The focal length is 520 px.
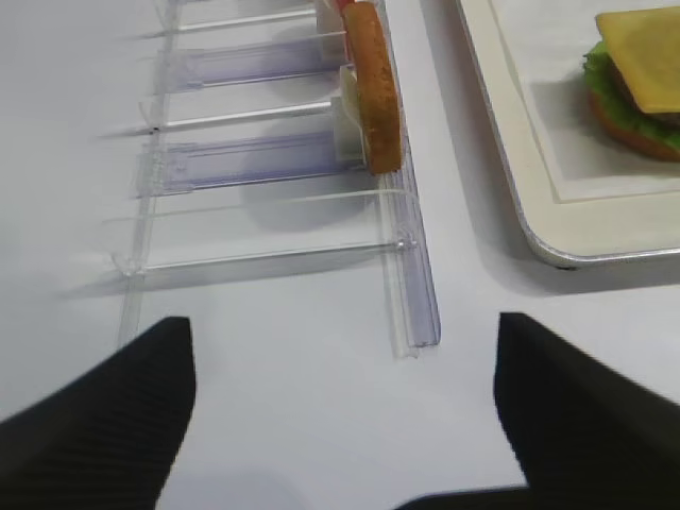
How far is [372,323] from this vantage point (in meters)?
0.293

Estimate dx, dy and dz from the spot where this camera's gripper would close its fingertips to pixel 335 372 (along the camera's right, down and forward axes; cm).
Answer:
(-0.4, 4.8, 15.9)

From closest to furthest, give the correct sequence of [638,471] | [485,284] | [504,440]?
1. [638,471]
2. [504,440]
3. [485,284]

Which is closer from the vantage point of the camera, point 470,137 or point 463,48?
point 470,137

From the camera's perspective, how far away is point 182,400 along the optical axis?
0.366 ft

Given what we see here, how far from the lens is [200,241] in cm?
33.1

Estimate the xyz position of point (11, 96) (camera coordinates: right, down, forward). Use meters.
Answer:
(-0.262, -0.107, 0.416)

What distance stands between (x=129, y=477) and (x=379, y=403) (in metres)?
0.196

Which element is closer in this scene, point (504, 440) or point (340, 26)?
point (504, 440)

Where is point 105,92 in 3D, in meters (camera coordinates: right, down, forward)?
(-0.184, -0.107, 0.408)

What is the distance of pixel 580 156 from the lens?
1.097ft

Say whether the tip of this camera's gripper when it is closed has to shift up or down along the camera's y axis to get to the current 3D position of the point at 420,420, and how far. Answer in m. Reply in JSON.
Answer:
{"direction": "down", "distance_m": 0.068}

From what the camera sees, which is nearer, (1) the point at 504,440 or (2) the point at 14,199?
(1) the point at 504,440

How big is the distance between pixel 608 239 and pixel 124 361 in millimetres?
285

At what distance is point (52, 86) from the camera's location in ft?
1.370

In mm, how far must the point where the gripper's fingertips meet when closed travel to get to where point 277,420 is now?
168

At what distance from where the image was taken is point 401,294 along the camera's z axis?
0.300 meters

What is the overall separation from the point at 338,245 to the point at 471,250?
3.15 inches

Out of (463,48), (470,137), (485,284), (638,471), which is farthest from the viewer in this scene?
(463,48)

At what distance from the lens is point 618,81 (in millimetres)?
321

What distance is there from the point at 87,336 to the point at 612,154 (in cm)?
33.8

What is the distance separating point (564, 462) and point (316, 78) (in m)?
0.350

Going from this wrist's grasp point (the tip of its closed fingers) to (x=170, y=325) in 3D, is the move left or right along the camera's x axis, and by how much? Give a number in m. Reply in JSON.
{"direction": "left", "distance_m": 0.037}

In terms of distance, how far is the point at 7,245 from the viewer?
343 mm

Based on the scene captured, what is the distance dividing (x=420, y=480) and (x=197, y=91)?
0.309m

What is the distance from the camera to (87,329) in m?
0.307

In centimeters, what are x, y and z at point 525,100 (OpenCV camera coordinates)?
(12.7, -9.0, 36.1)
